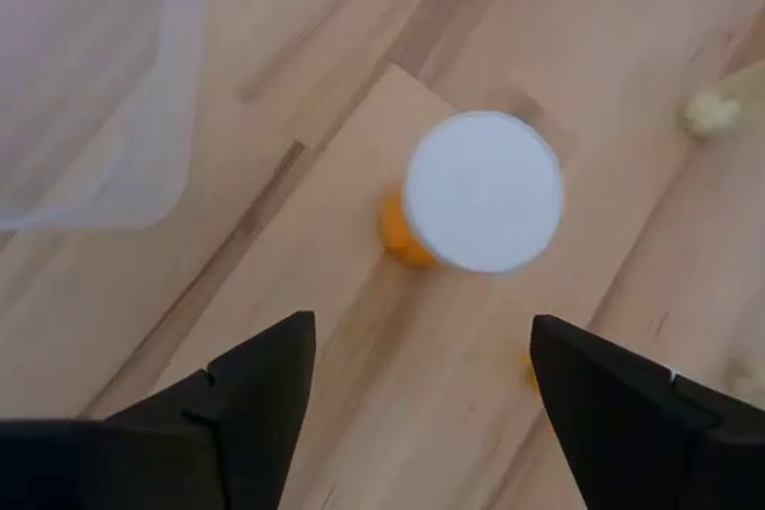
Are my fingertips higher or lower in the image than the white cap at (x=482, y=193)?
lower
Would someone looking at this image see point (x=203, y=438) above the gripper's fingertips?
no
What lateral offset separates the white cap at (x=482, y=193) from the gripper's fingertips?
right 14mm
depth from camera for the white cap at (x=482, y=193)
123mm
